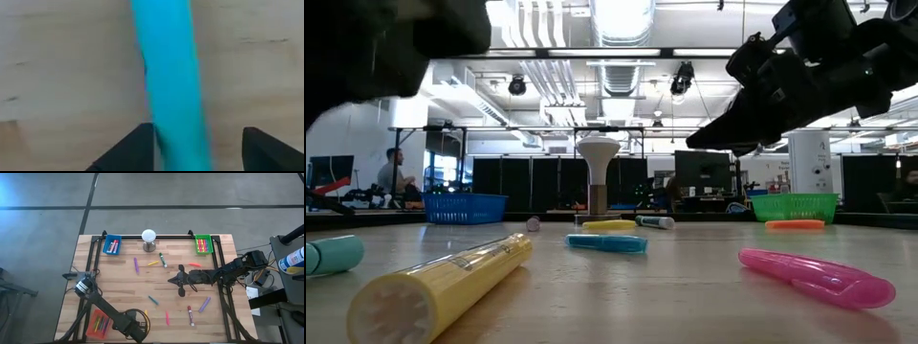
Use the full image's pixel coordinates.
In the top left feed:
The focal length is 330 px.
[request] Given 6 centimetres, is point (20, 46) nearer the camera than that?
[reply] no
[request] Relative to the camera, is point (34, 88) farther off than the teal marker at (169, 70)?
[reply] yes
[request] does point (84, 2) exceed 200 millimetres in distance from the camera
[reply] no
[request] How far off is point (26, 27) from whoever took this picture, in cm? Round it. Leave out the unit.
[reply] 10
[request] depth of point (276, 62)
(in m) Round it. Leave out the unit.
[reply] 0.10
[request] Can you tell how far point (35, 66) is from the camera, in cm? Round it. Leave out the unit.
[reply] 11
